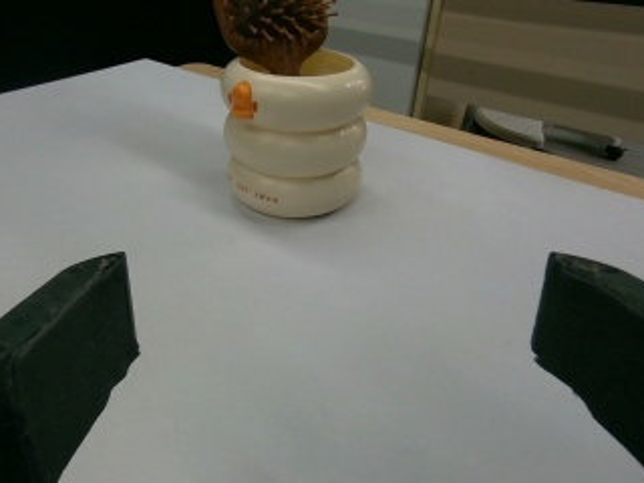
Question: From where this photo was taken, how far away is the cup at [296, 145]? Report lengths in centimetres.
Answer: 28.0 centimetres

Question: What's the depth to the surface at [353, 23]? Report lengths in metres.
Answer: 1.507 metres

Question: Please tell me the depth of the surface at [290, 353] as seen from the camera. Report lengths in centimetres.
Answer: 22.0 centimetres

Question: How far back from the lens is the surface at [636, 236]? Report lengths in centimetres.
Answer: 32.4 centimetres

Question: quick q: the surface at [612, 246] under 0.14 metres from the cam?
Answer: No

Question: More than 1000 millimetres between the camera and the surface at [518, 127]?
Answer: Yes

